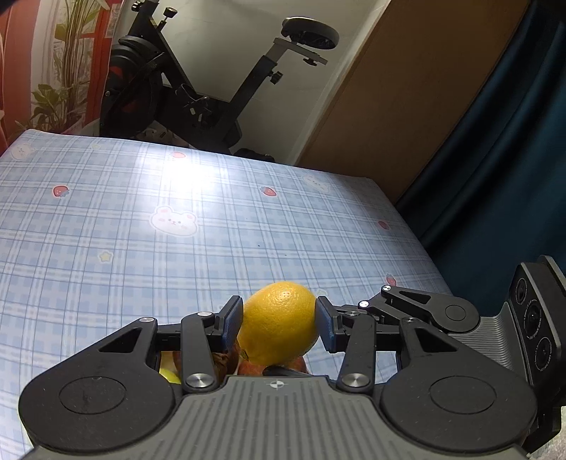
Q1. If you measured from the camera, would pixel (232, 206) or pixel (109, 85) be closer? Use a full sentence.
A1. Measured from the camera, the closer of pixel (232, 206) and pixel (109, 85) is pixel (232, 206).

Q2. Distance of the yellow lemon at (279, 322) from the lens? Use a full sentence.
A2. Along the camera's viewing axis, the yellow lemon at (279, 322) is 5.5 in out.

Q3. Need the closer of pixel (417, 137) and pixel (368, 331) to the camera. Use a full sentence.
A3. Between pixel (368, 331) and pixel (417, 137), the nearer to the camera turns out to be pixel (368, 331).

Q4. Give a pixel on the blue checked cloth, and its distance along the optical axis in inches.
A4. (142, 219), 11.7 in

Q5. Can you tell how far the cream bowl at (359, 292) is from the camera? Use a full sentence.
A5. I can't see the cream bowl here.

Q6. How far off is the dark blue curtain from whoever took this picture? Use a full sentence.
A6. Relative to the camera, the dark blue curtain sits at a depth of 18.3 in.

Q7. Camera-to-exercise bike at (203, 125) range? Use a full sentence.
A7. From the look of it, the exercise bike at (203, 125) is 38.3 in from the camera.

